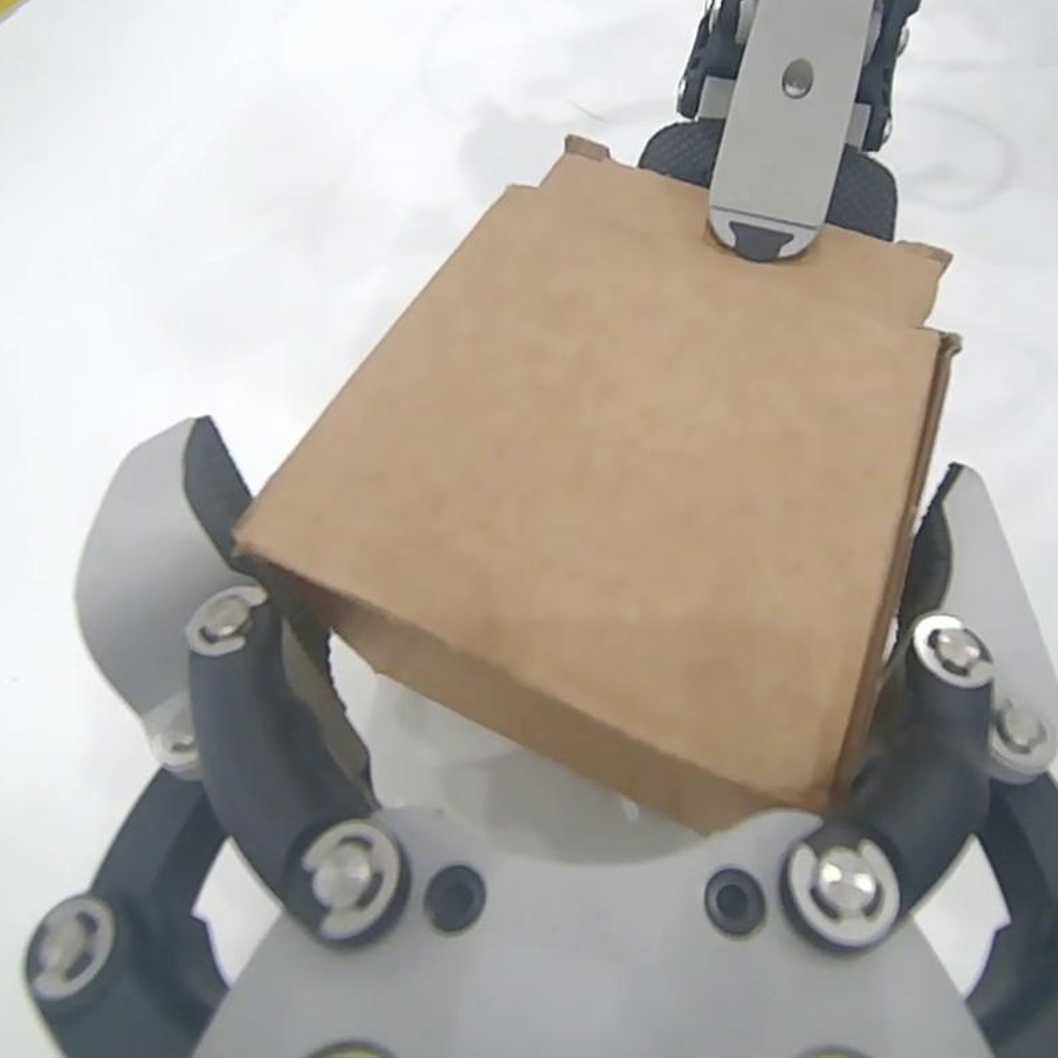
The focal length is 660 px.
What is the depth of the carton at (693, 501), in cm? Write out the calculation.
True size ≈ 8.6 cm
Edge pixels: (339, 392), (904, 567)
Size in the image = sqrt((904 - 339)^2 + (567 - 392)^2) = 591 px
Distance = focal length * true size / size in the image = 660 * 8.6 / 591 = 9.6 cm
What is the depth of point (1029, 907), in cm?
6.7
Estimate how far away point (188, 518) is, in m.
0.082
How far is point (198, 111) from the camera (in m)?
0.258
